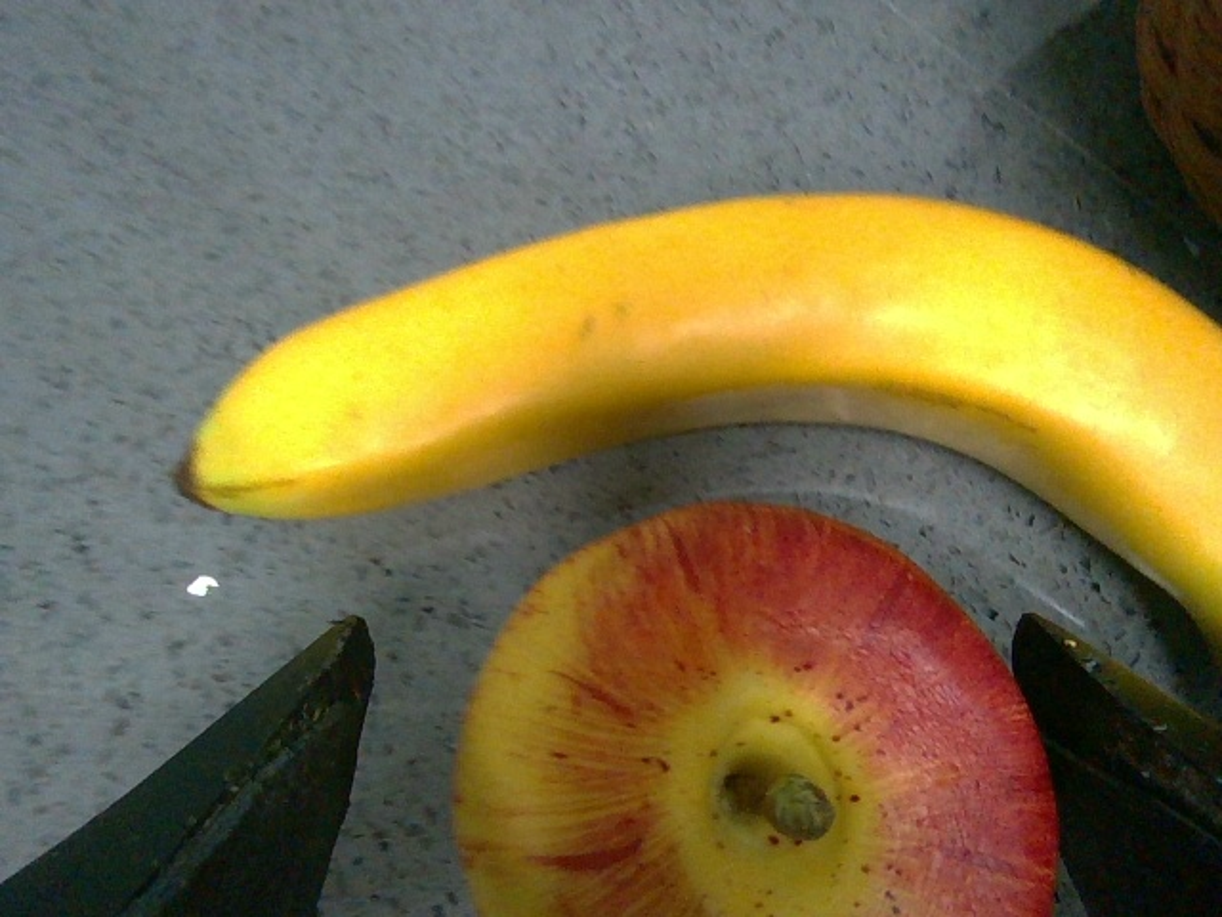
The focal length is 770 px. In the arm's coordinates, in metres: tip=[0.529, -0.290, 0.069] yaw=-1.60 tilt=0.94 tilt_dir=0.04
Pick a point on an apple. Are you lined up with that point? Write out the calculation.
Apple: pixel (736, 711)
Where the gripper would land if it went straight down: (677, 630)
Error right in the picture ≈ 0.005 m
Error up in the picture ≈ -0.014 m
Picture right, in the arm's axes = (cos(yaw), sin(yaw)) = (cos(-1.60), sin(-1.60)) = (-0.029, -1.000)
Picture up, in the arm's axes = (-sin(yaw), cos(yaw)) = (1.000, -0.029)
Move = error right × picture right + error up × picture up = 0.005 × (-0.029, -1.000) + (-0.014) × (1.000, -0.029) = (-0.014, -0.005) m
Goal = tip + move = (0.529, -0.290) + (-0.014, -0.005) = (0.515, -0.295) m
Distance to move = √((-0.014)² + (-0.005)²) = 0.015 m
Lined up (within 0.02 m)? 0.015 < 0.02, so yes
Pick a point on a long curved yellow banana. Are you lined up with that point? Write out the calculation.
Long curved yellow banana: pixel (969, 329)
Where the gripper would land if it went straight down: (677, 630)
Error right in the picture ≈ 0.045 m
Error up in the picture ≈ 0.044 m
Picture right, in the arm's axes = (cos(yaw), sin(yaw)) = (cos(-1.60), sin(-1.60)) = (-0.029, -1.000)
Picture up, in the arm's axes = (-sin(yaw), cos(yaw)) = (1.000, -0.029)
Move = error right × picture right + error up × picture up = 0.045 × (-0.029, -1.000) + 0.044 × (1.000, -0.029) = (0.043, -0.046) m
Goal = tip + move = (0.529, -0.290) + (0.043, -0.046) = (0.572, -0.336) m
Distance to move = √(0.043² + (-0.046)²) = 0.063 m
Lined up (within 0.02 m)? 0.063 ≥ 0.02, so no
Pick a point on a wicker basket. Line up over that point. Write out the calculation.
Wicker basket: pixel (1177, 29)
Where the gripper would land if it went straight down: (677, 630)
Error right in the picture ≈ 0.098 m
Error up in the picture ≈ 0.116 m
Picture right, in the arm's axes = (cos(yaw), sin(yaw)) = (cos(-1.60), sin(-1.60)) = (-0.029, -1.000)
Picture up, in the arm's axes = (-sin(yaw), cos(yaw)) = (1.000, -0.029)
Move = error right × picture right + error up × picture up = 0.098 × (-0.029, -1.000) + 0.116 × (1.000, -0.029) = (0.113, -0.101) m
Goal = tip + move = (0.529, -0.290) + (0.113, -0.101) = (0.642, -0.391) m
Distance to move = √(0.113² + (-0.101)²) = 0.152 m
Lined up before the move (within 0.02 m)? 0.152 ≥ 0.02, so no
